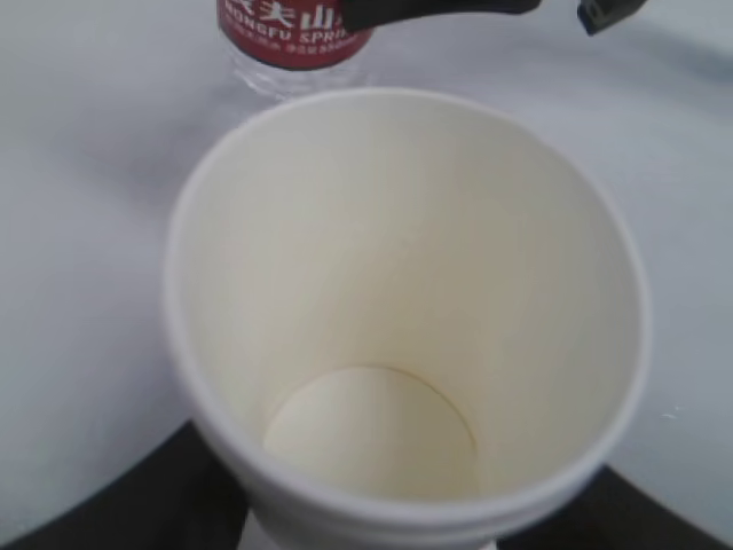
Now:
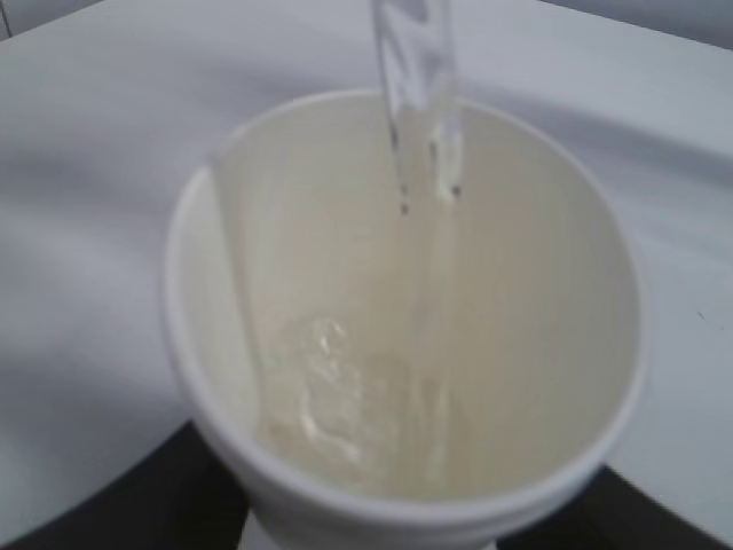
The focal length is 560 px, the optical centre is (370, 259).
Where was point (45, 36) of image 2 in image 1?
out of view
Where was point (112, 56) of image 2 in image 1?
out of view
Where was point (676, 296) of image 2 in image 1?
out of view
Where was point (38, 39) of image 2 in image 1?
out of view
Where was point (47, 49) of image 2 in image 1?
out of view
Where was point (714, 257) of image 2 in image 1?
out of view
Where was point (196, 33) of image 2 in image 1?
out of view
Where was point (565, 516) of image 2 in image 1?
on the gripper
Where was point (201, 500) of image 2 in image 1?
on the gripper
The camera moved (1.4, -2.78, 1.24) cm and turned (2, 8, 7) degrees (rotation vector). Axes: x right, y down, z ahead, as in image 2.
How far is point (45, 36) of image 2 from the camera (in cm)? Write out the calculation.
Match in image 1: out of view, so can't triangulate
Estimated depth ≈ 33.3 cm
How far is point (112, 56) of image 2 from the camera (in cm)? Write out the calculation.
Match in image 1: out of view, so can't triangulate
Estimated depth ≈ 33.6 cm
